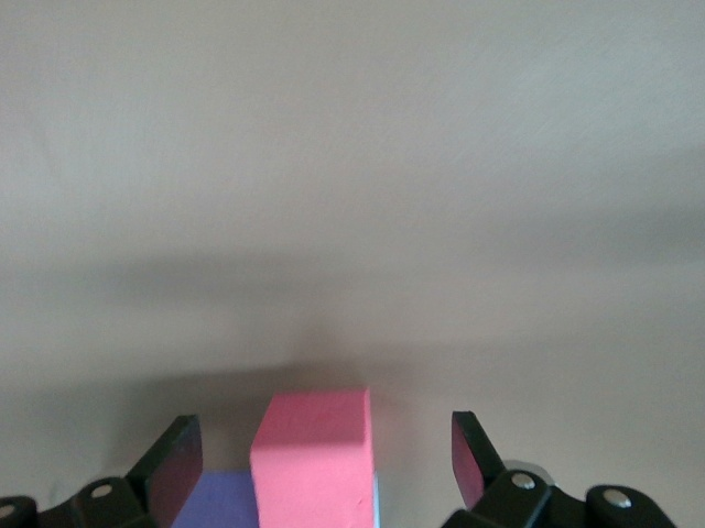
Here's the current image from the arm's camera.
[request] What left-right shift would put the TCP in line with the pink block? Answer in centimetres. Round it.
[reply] 1 cm left
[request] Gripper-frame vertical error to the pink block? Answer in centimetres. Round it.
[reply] 4 cm down
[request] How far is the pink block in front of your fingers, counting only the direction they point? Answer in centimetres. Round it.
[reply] ~3 cm
